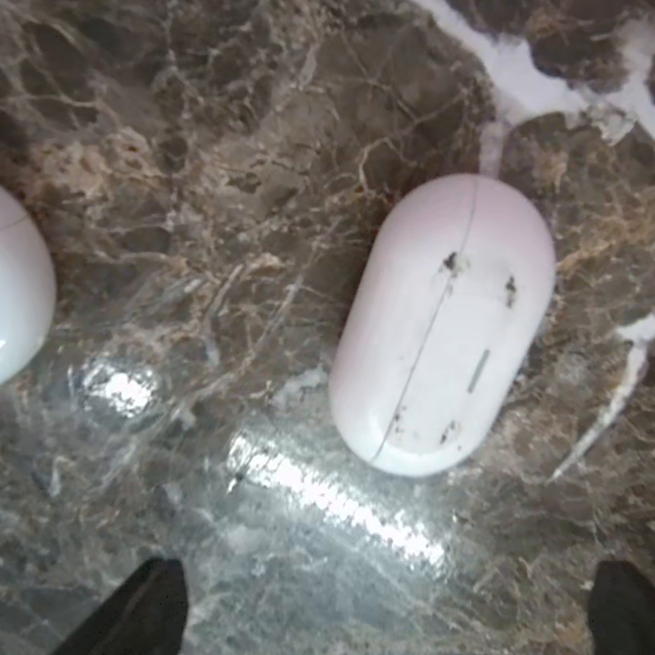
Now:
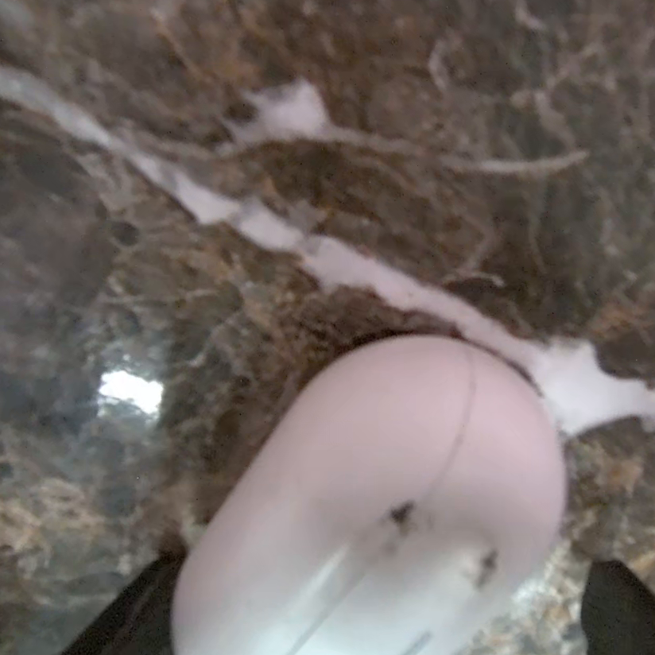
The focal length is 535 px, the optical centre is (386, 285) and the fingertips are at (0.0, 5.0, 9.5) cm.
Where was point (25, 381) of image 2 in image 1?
[120, 32]
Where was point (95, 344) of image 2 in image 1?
[175, 4]
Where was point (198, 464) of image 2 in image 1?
[237, 125]
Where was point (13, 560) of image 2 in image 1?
[84, 207]
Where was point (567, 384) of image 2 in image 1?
[510, 77]
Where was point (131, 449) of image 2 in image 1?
[188, 105]
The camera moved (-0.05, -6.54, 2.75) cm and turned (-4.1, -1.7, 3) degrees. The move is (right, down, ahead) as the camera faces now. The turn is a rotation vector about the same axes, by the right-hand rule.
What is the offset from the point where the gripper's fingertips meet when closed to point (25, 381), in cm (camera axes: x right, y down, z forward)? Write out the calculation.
Match in image 1: (120, 32)
Lens distortion: small
With the camera's turn undone = (120, 32) rotated by (4.1, 1.7, -3) degrees = (116, 2)
Disparity in y = 2 - 381 = -379 px
Pixels from centre = 2 - 285 = -283 px
Depth = (focal length · move down - pixels from centre · move ahead) / disparity = (535 · (-6.54) - (-283) · 2.75) / (-379) = (-3498.9 - (-778.25)) / (-379) = -2720.65 / (-379) = 7.2 cm
Right of the camera = (x - centre x) · depth / focal length = (25 - 386) · 7.2 / 535 = -4.9 cm
Down from the camera = (y - centre y) · depth / focal length = (381 - 285) · 7.2 / 535 = 1.3 cm
Offset = (right, down, depth) - fingertips = (-4.9, 1.3, 7.2) - (0.0, 5.0, 9.5) = (-4.9, -3.7, -2.3) cm
Would closing now pinch that exact spot? no
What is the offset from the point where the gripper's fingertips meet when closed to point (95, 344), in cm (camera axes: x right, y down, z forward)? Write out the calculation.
Match in image 1: (175, 4)
Lens distortion: small
With the camera's turn undone = (175, 4) rotated by (4.1, 1.7, -3) degrees = (169, -31)
Disparity in y = -31 - 344 = -375 px
Pixels from centre = -31 - 285 = -316 px
Depth = (focal length · move down - pixels from centre · move ahead) / disparity = (535 · (-6.54) - (-316) · 2.75) / (-375) = (-3498.9 - (-869)) / (-375) = -2629.9 / (-375) = 7.0 cm
Right of the camera = (x - centre x) · depth / focal length = (95 - 386) · 7.0 / 535 = -3.8 cm
Down from the camera = (y - centre y) · depth / focal length = (344 - 285) · 7.0 / 535 = 0.8 cm
Offset = (right, down, depth) - fingertips = (-3.8, 0.8, 7.0) - (0.0, 5.0, 9.5) = (-3.8, -4.2, -2.5) cm
Would closing now pinch that exact spot? no
